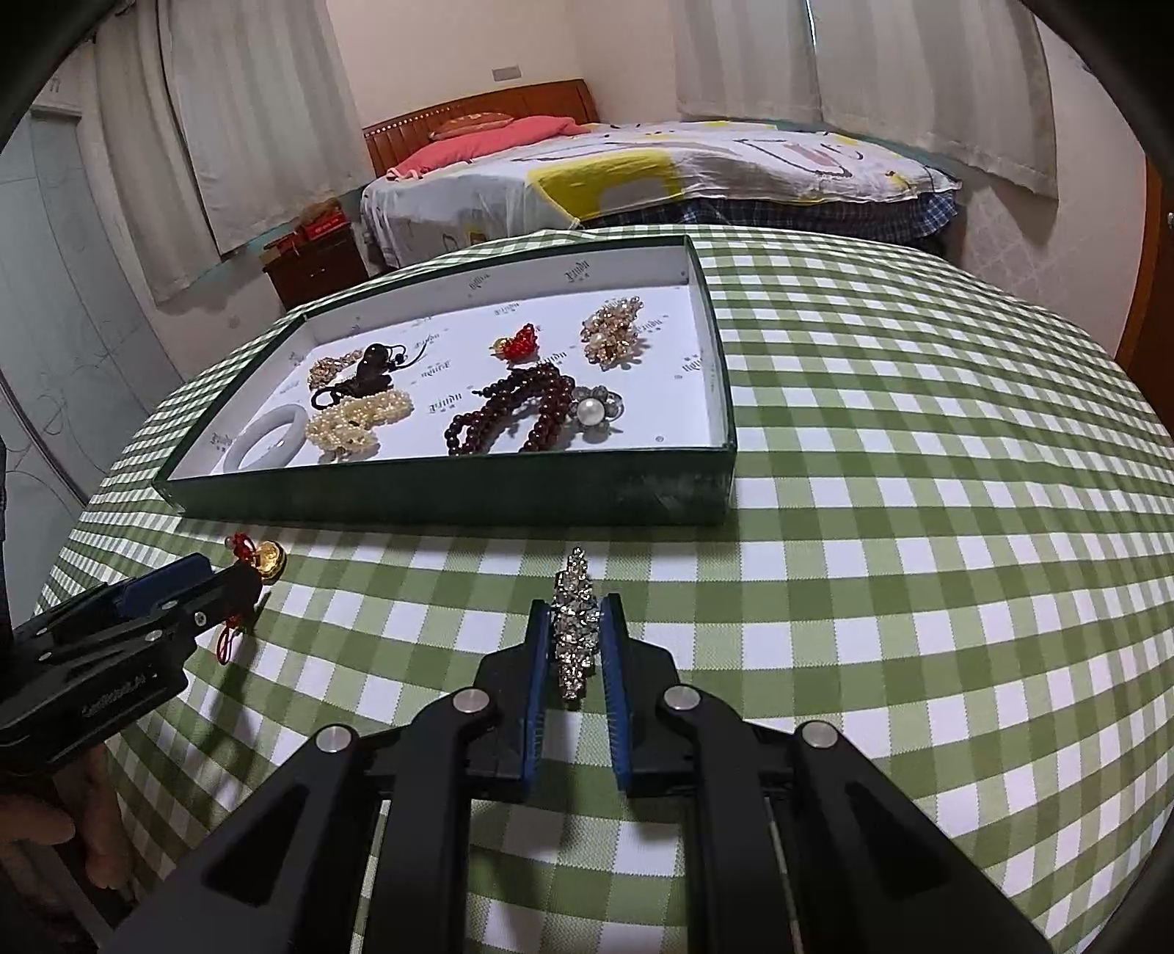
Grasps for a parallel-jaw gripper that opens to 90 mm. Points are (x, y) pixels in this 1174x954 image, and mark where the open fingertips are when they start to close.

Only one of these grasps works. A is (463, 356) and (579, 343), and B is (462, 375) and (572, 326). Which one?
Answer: B

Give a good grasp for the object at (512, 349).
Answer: [[488, 372], [552, 329]]

